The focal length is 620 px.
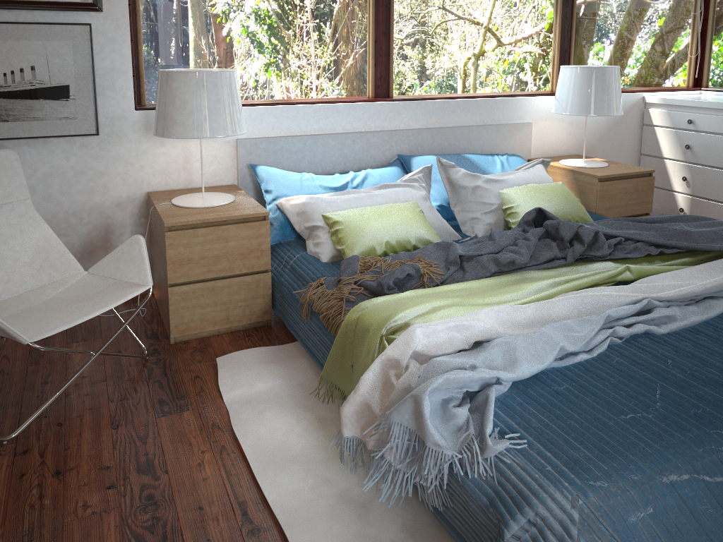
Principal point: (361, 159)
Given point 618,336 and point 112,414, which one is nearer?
point 618,336

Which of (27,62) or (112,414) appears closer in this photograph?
(112,414)

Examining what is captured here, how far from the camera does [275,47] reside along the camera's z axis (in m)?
3.28

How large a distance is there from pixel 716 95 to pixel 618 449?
3732 millimetres

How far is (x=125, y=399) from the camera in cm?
212

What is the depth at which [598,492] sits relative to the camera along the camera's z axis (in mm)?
1252

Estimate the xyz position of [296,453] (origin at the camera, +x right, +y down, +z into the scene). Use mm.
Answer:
(-192, 866, 1813)

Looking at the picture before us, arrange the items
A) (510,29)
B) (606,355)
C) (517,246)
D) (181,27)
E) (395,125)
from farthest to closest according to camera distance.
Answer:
(510,29) → (395,125) → (181,27) → (517,246) → (606,355)

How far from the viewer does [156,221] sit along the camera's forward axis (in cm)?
269

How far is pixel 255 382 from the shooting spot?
7.17 feet

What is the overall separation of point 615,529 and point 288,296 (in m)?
1.54

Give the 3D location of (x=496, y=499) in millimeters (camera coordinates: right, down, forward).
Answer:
(289, 731, 1323)

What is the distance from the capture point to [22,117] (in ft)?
8.81

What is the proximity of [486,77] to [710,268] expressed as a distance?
186 cm

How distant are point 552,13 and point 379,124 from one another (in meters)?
1.49

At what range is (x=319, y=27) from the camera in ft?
11.1

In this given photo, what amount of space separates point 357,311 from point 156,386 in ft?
2.67

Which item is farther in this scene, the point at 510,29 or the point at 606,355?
the point at 510,29

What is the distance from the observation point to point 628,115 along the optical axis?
426 centimetres

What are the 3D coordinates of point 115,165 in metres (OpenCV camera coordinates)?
(-1.16, 0.03, 2.91)

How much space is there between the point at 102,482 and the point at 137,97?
5.98 ft

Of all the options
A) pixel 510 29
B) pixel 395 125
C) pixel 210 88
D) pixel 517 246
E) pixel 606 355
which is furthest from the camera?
pixel 510 29

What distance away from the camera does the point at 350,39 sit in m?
3.46
